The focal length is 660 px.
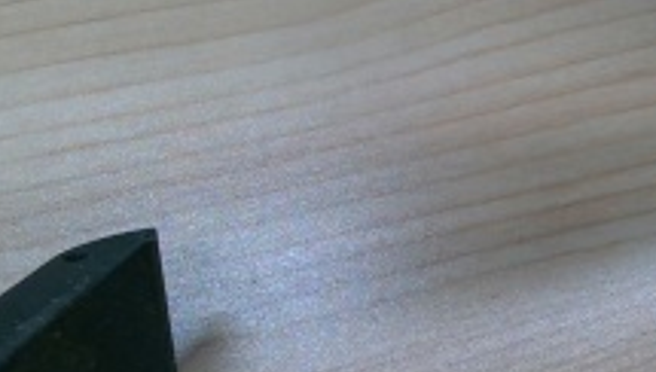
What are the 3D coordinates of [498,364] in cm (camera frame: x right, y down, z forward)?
(3.3, 3.4, 12.2)

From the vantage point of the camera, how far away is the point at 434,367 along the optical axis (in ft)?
0.41

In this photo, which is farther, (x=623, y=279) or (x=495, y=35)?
(x=495, y=35)

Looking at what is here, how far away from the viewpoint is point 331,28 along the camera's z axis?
0.17 m

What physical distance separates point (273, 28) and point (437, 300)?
0.08m

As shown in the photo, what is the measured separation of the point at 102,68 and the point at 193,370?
0.08 meters

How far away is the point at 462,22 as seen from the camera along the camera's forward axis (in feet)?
0.54

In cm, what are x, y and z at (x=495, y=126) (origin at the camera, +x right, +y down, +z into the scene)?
(3.9, -1.4, 14.9)

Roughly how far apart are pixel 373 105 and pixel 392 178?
20 millimetres

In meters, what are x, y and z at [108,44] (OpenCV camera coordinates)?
(-0.053, -0.035, 0.173)

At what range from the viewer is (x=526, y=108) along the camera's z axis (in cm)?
15.0

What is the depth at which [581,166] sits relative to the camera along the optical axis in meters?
0.14

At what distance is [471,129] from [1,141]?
106mm

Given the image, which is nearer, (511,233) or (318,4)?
(511,233)

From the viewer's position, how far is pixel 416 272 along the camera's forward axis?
0.13m

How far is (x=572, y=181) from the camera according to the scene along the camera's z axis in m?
0.14

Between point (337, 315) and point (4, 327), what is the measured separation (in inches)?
2.75

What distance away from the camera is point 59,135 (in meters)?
0.16

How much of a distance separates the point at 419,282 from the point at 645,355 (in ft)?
0.15

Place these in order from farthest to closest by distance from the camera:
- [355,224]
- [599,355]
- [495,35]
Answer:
[495,35] → [355,224] → [599,355]

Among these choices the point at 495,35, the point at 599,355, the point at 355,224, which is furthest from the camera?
the point at 495,35

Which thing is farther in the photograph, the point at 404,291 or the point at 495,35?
the point at 495,35

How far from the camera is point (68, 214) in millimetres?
150
